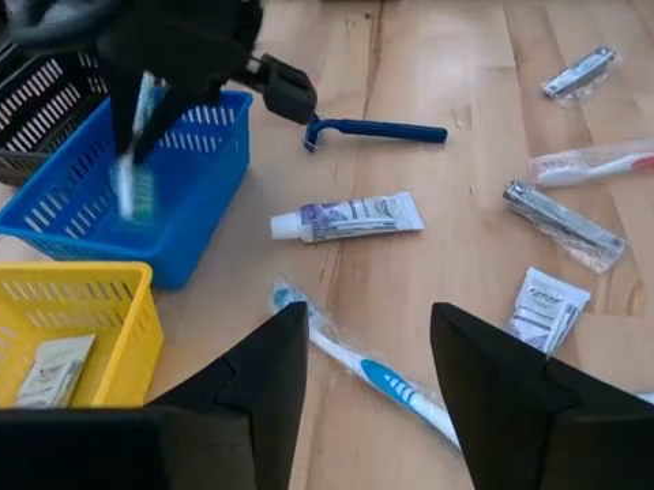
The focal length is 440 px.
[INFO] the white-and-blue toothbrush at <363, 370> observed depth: 23.2 centimeters
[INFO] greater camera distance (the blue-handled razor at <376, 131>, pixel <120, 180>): the blue-handled razor at <376, 131>
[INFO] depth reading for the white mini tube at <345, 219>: 29.0 centimeters
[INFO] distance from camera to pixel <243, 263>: 29.5 centimeters
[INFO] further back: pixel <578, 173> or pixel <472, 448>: pixel <578, 173>
